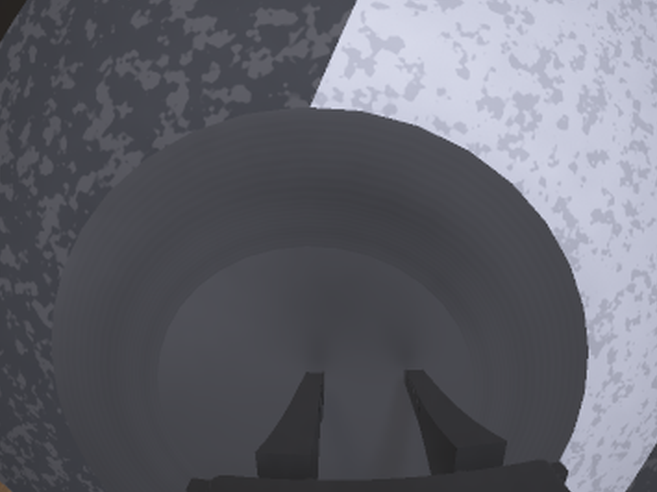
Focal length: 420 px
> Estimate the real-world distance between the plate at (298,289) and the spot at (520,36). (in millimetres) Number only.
149
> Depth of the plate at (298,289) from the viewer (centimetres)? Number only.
16.7
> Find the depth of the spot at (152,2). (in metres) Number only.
0.157
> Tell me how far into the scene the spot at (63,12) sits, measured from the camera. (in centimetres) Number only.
15.7
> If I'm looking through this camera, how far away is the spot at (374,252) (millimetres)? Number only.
164
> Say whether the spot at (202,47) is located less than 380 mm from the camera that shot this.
yes
